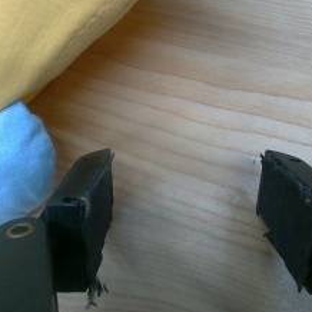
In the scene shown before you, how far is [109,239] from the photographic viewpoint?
0.345ft

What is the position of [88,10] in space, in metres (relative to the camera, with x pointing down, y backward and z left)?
(-0.038, -0.081, 0.018)

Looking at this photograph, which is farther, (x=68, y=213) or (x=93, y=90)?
(x=93, y=90)

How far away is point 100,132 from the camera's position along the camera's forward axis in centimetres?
12.6

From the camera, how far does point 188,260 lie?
10.2 cm

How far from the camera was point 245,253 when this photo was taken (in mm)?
103

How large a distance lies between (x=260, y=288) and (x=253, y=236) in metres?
0.016

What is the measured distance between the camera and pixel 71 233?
6.7cm

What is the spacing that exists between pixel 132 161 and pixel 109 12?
2.14 inches

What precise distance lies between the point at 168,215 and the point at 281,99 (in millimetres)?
72

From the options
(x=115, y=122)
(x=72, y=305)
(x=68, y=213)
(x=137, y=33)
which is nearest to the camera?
(x=68, y=213)

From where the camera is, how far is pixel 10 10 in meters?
0.078

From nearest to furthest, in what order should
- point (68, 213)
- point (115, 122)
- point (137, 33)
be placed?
1. point (68, 213)
2. point (115, 122)
3. point (137, 33)

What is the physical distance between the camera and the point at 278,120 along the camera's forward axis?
0.129 metres

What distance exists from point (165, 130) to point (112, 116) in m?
0.023

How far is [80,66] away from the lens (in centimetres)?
14.4

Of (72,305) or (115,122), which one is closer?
(72,305)

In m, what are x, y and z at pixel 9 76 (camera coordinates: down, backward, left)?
(-0.022, -0.085, 0.040)

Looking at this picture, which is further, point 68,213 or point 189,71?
point 189,71

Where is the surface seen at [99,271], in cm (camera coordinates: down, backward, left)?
(3.7, -10.0, 1.8)

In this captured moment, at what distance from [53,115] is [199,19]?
0.291 ft

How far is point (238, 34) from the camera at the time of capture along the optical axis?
0.154m

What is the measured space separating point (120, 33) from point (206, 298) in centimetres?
12.5
